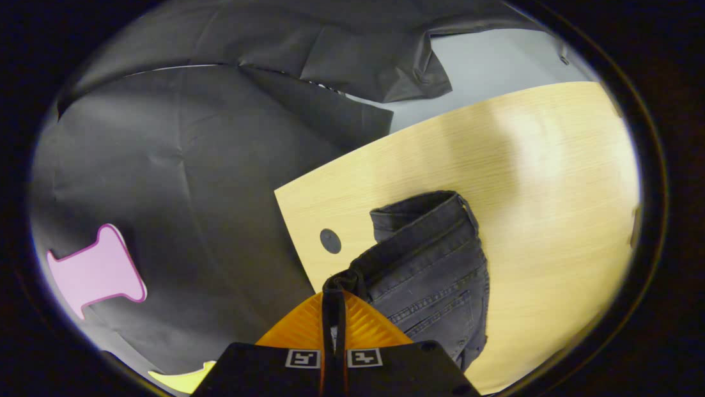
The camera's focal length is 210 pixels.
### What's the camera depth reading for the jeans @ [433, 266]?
about 204 mm

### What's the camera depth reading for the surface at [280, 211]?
about 468 mm

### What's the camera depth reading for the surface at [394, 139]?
about 265 mm

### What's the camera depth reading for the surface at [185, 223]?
about 303 mm

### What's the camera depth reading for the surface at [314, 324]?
about 90 mm

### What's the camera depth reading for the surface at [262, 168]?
about 442 mm

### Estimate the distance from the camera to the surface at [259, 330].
about 356 mm

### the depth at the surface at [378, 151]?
about 287 mm

